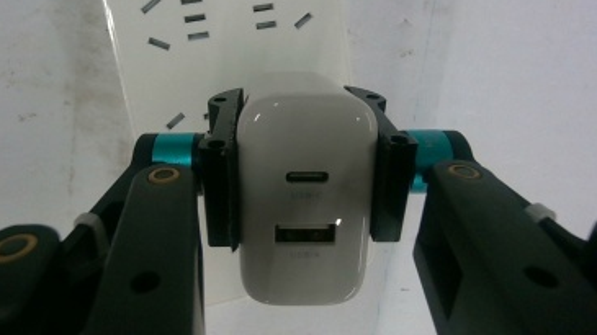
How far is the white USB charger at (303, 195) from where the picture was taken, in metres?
0.086 m
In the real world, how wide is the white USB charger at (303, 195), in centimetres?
3.2 cm
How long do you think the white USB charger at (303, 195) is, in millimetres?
63 mm
